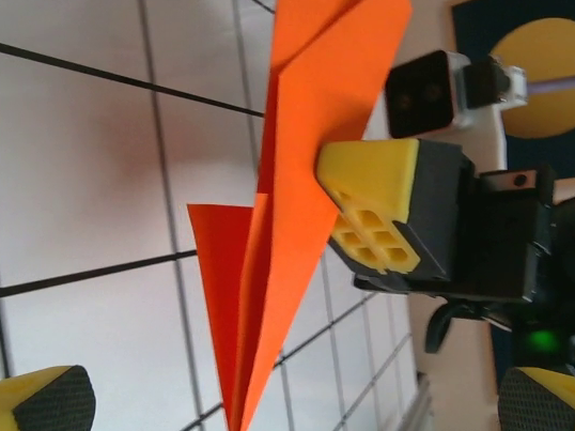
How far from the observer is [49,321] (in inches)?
7.10

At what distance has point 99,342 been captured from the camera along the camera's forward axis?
200 mm

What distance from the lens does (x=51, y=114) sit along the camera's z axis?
194 mm

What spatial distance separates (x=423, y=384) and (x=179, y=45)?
2.216 ft

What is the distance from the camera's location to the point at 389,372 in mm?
569

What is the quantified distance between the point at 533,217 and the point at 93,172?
20.4 cm

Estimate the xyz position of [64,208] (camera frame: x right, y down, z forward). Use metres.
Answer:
(-0.102, -0.003, 0.193)

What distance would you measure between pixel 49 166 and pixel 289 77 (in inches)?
4.61

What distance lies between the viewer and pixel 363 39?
17.7 centimetres

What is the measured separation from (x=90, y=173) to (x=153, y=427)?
13.6 cm

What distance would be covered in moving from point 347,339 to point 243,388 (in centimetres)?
33.4

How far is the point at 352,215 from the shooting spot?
6.66 inches

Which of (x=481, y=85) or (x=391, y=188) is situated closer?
(x=391, y=188)

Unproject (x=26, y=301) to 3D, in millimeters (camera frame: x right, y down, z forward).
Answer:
(-108, 36, 173)

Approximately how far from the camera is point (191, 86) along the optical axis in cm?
28.0

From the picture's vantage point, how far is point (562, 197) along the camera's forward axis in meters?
0.64

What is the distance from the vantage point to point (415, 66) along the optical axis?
0.23 metres

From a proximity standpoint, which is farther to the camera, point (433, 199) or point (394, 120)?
point (394, 120)

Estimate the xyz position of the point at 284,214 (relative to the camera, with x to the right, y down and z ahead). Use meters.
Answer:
(-0.001, 0.000, 0.150)

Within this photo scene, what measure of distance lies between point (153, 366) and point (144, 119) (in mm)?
137

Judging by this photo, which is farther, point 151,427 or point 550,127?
point 550,127

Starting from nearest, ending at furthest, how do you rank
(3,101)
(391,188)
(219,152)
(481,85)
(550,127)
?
(391,188)
(3,101)
(481,85)
(219,152)
(550,127)

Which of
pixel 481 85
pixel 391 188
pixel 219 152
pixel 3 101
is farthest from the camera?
pixel 219 152
